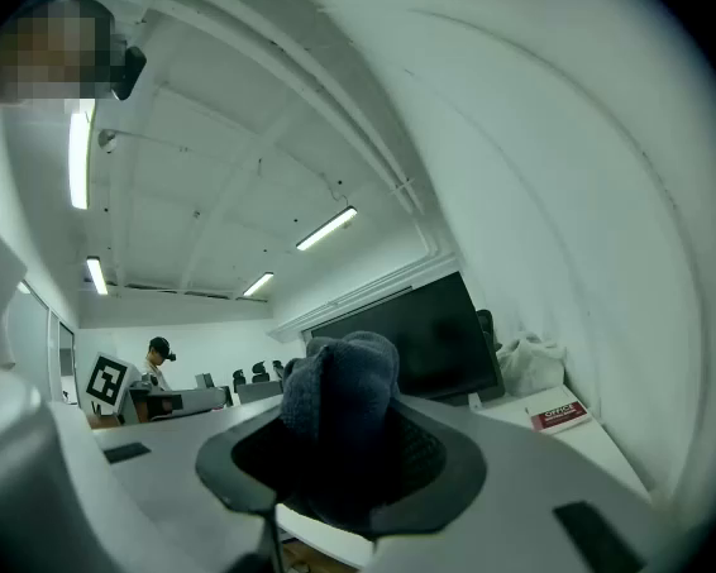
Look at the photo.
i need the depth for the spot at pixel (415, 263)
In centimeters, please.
The depth is 336.0 centimeters.

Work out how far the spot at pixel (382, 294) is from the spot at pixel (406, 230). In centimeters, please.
The distance is about 143.7 centimeters.

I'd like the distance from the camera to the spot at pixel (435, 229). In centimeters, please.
Looks like 337.4 centimeters.

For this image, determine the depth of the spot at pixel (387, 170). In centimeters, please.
It's 220.9 centimeters away.

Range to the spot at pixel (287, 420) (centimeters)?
Looks like 6.9 centimeters.

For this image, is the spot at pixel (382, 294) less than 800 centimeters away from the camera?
Yes.

